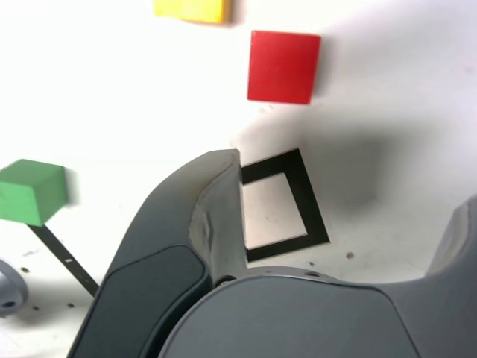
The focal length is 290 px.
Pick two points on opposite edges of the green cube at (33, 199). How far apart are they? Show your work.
Physical span ≈ 5.8 cm
Opposite edges: (33, 161), (33, 225)
Span in pixels = 225 - 161 = 64 px
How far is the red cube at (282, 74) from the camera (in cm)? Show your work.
Physical span ≈ 3.9 cm
Opposite edges: (281, 101), (286, 33)
Span in pixels = √((286 - 281)² + (101 - 33)²) = 68 px
Depth = focal length · physical span / span in pixels = 290 · 3.9 / 68 = 16.6 cm
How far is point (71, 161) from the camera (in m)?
0.262
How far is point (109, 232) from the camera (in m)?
0.299
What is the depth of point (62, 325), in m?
0.386
